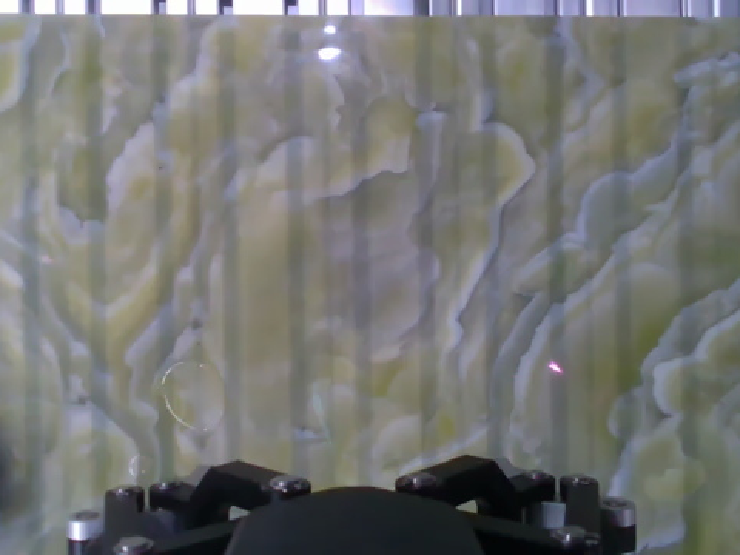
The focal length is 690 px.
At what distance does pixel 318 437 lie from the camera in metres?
0.427

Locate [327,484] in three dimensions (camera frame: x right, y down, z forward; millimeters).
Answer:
(-26, 127, 427)

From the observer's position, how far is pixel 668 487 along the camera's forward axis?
43.2 cm

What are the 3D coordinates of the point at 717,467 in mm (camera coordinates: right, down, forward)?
(214, 117, 433)

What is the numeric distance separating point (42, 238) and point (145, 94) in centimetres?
10.7

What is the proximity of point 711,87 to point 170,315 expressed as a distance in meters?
0.362

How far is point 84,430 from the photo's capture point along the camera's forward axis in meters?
0.423

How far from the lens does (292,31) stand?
1.400 ft

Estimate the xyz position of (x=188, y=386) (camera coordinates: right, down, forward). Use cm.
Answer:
(-11.0, 6.6, 42.4)

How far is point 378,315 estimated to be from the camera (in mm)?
427

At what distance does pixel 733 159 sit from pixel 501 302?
6.64 inches

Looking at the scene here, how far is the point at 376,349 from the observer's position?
0.427 m

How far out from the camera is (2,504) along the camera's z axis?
42.1cm

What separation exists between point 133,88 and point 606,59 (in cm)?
29.1

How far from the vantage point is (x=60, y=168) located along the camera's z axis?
0.422 meters

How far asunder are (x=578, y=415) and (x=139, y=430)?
10.57 inches

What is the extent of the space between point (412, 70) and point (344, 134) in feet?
0.190

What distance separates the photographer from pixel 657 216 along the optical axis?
1.418ft
